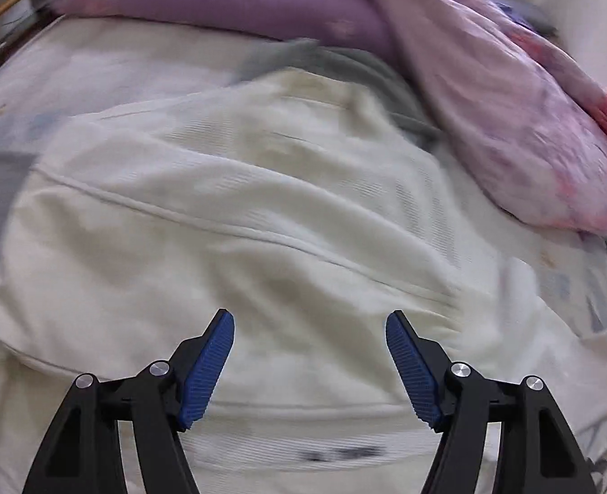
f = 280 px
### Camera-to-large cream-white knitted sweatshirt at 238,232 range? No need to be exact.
19 centimetres

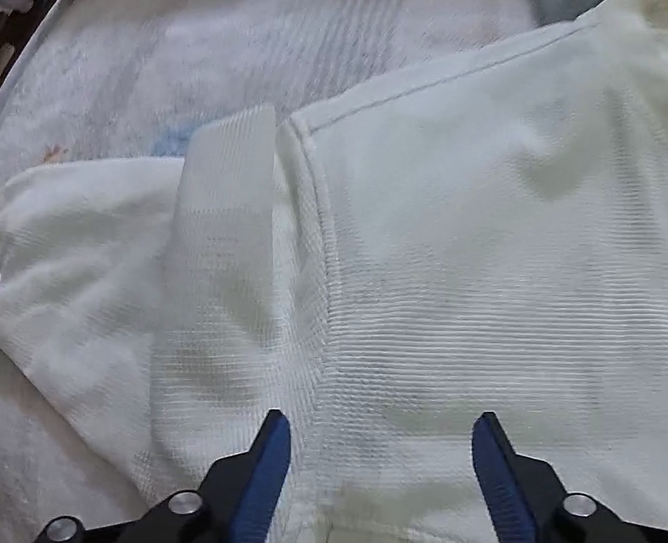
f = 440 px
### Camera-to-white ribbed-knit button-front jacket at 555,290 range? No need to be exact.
18 centimetres

